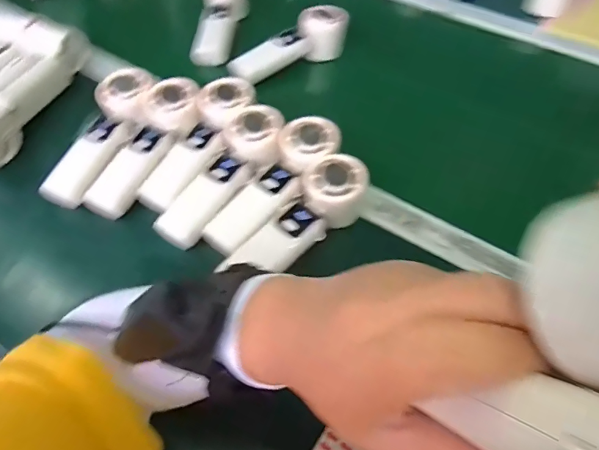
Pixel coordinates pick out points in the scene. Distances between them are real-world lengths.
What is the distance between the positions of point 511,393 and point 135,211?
15.67 inches

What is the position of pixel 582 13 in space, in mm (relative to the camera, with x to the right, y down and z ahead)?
(470, -353, 732)

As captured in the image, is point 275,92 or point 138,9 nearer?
point 275,92

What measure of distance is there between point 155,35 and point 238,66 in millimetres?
653

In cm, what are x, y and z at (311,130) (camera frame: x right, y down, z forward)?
(1.2, -9.6, 44.1)

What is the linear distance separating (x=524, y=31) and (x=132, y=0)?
0.84 m

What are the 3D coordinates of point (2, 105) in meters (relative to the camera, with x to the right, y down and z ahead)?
(-0.336, -0.135, 0.473)

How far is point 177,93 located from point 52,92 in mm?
184

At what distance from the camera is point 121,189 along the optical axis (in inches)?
17.12

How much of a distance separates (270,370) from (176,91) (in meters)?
0.36

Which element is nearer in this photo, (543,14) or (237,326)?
(237,326)

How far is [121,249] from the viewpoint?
428 mm

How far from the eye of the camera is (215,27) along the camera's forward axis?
0.61 m

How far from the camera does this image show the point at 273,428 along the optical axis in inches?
14.80

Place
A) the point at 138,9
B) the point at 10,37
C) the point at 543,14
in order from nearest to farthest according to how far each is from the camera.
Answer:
the point at 10,37 < the point at 543,14 < the point at 138,9

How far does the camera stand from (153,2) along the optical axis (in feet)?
3.35

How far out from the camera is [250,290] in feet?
0.73

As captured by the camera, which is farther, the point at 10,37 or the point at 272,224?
the point at 10,37

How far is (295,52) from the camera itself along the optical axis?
57.7 centimetres

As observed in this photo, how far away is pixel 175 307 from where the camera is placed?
0.19 meters

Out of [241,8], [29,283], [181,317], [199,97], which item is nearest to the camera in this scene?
[181,317]

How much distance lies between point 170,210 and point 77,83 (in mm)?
292

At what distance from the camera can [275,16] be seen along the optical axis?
2.542 ft
